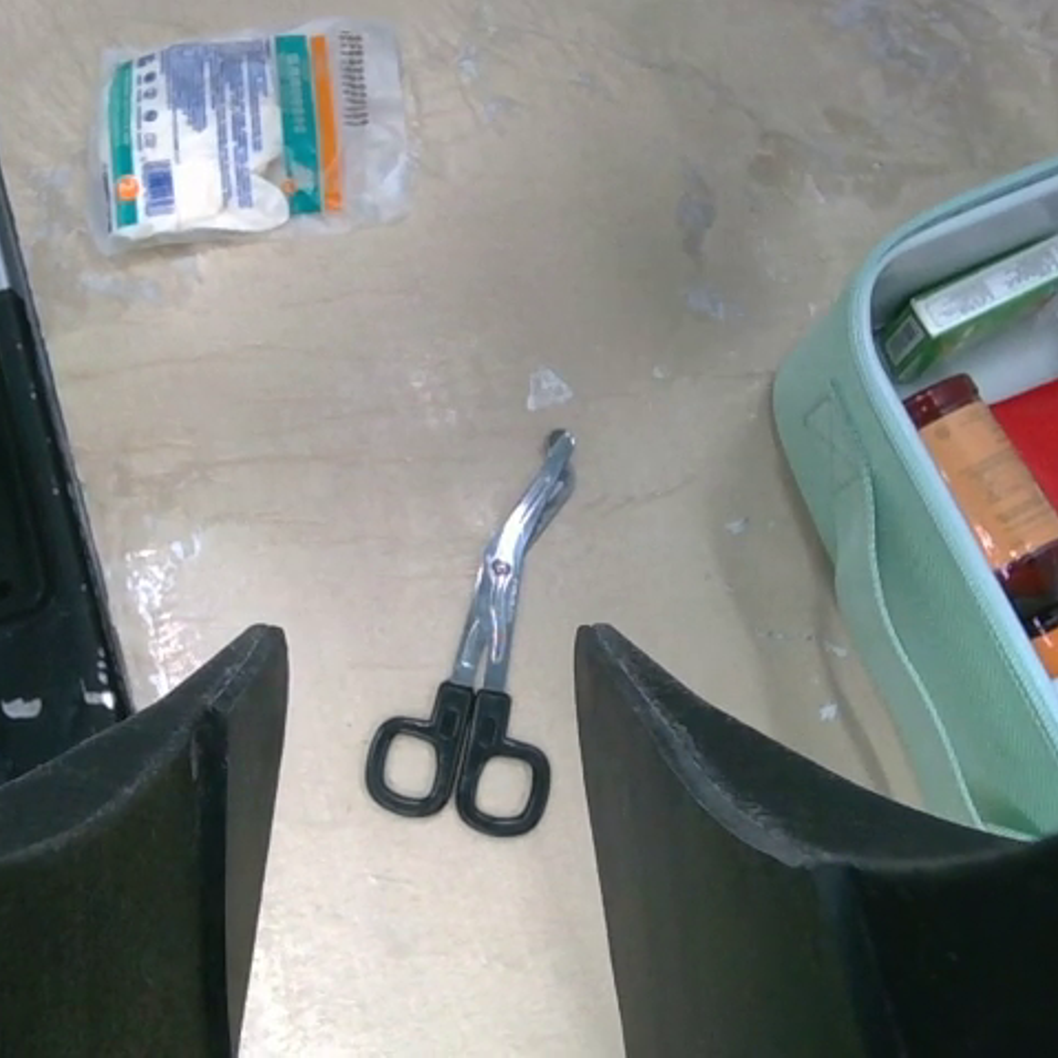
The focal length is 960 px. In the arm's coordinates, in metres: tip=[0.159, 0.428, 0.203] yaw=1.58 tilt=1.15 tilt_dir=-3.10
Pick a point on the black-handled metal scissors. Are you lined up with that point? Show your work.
Black-handled metal scissors: pixel (464, 727)
Spot straight below the gripper: (476, 726)
Offset right in the image ≈ -0.004 m
Offset up in the image ≈ -0.001 m
Image right, in the arm's axes = (cos(yaw), sin(yaw)) = (cos(1.58), sin(1.58)) = (-0.009, 1.000)
Image up, in the arm's axes = (-sin(yaw), cos(yaw)) = (-1.000, -0.009)
Move = offset right * image right + offset up * image up = -0.004 * (-0.009, 1.000) + (-0.001) * (-1.000, -0.009) = (0.001, -0.004) m
New position = tip + move = (0.159, 0.428) + (0.001, -0.004) = (0.160, 0.424) m
Distance to move = sqrt(0.001^2 + (-0.004)^2) = 0.004 m
Lined up (within 0.02 m)? 0.004 < 0.02, so yes
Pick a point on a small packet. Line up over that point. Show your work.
Small packet: pixel (248, 129)
Spot straight below the gripper: (476, 726)
Offset right in the image ≈ -0.088 m
Offset up in the image ≈ 0.234 m
Image right, in the arm's axes = (cos(yaw), sin(yaw)) = (cos(1.58), sin(1.58)) = (-0.009, 1.000)
Image up, in the arm's axes = (-sin(yaw), cos(yaw)) = (-1.000, -0.009)
Move = offset right * image right + offset up * image up = -0.088 * (-0.009, 1.000) + 0.234 * (-1.000, -0.009) = (-0.233, -0.090) m
New position = tip + move = (0.159, 0.428) + (-0.233, -0.090) = (-0.074, 0.338) m
Distance to move = sqrt((-0.233)^2 + (-0.090)^2) = 0.250 m
Lined up before moving (within 0.02 m)? 0.250 >= 0.02, so no
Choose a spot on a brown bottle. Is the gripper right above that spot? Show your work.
Brown bottle: pixel (1017, 526)
Spot straight below the gripper: (476, 726)
Offset right in the image ≈ 0.165 m
Offset up in the image ≈ 0.053 m
Image right, in the arm's axes = (cos(yaw), sin(yaw)) = (cos(1.58), sin(1.58)) = (-0.009, 1.000)
Image up, in the arm's axes = (-sin(yaw), cos(yaw)) = (-1.000, -0.009)
Move = offset right * image right + offset up * image up = 0.165 * (-0.009, 1.000) + 0.053 * (-1.000, -0.009) = (-0.054, 0.165) m
New position = tip + move = (0.159, 0.428) + (-0.054, 0.165) = (0.105, 0.593) m
Distance to move = sqrt((-0.054)^2 + 0.165^2) = 0.174 m
Lined up (within 0.02 m)? 0.174 >= 0.02, so no
